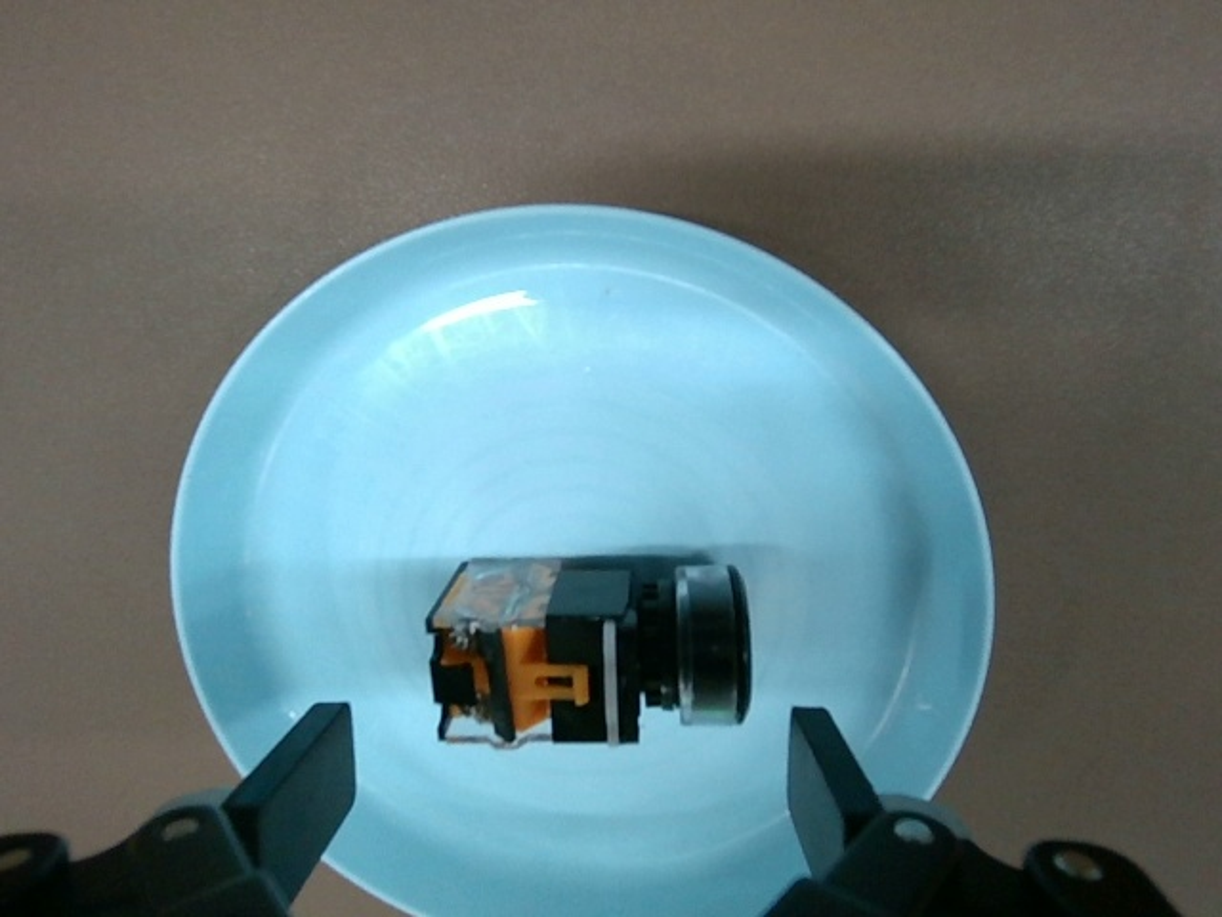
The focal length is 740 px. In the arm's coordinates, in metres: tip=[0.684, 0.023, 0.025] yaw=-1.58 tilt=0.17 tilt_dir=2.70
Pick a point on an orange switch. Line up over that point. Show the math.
Orange switch: at (583, 660)
Going straight down, the gripper lands at: (584, 683)
Error right in the picture ≈ 0.005 m
Error up in the picture ≈ 0.026 m
Picture right, in the arm's axes = (cos(yaw), sin(yaw)) = (cos(-1.58), sin(-1.58)) = (-0.009, -1.000)
Picture up, in the arm's axes = (-sin(yaw), cos(yaw)) = (1.000, -0.009)
Move = error right · picture right + error up · picture up = 0.005 · (-0.009, -1.000) + 0.026 · (1.000, -0.009) = (0.026, -0.005) m
New position = tip + move = (0.684, 0.023) + (0.026, -0.005) = (0.710, 0.018) m
Distance to move = √(0.026² + (-0.005)²) = 0.026 m
Lined up before the move (within 0.02 m)? 0.026 ≥ 0.02, so no
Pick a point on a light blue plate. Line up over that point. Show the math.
Light blue plate: at (573, 365)
Going straight down, the gripper lands at: (584, 683)
Error right in the picture ≈ 0.001 m
Error up in the picture ≈ 0.082 m
Picture right, in the arm's axes = (cos(yaw), sin(yaw)) = (cos(-1.58), sin(-1.58)) = (-0.009, -1.000)
Picture up, in the arm's axes = (-sin(yaw), cos(yaw)) = (1.000, -0.009)
Move = error right · picture right + error up · picture up = 0.001 · (-0.009, -1.000) + 0.082 · (1.000, -0.009) = (0.082, -0.002) m
New position = tip + move = (0.684, 0.023) + (0.082, -0.002) = (0.766, 0.021) m
Distance to move = √(0.082² + (-0.002)²) = 0.082 m
Lined up before the move (within 0.02 m)? 0.082 ≥ 0.02, so no
